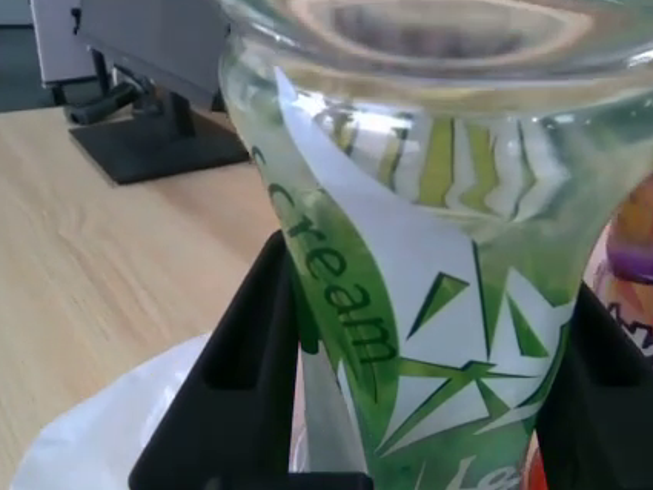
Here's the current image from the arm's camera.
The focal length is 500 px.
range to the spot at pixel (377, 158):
6 cm
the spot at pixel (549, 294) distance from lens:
7 cm
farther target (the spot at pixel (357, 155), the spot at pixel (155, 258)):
the spot at pixel (155, 258)
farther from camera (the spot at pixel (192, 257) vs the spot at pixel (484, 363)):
the spot at pixel (192, 257)
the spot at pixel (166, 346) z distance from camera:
36 cm
